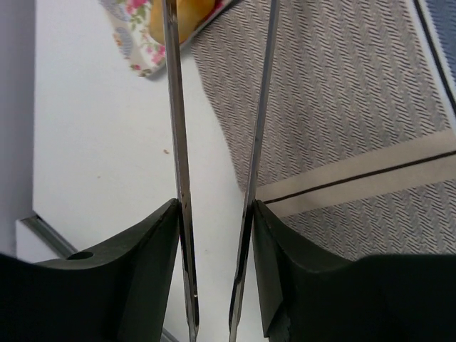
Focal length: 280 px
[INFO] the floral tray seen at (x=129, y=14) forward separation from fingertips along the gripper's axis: 202 millimeters
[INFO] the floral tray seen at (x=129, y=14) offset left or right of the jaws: 89 millimeters left
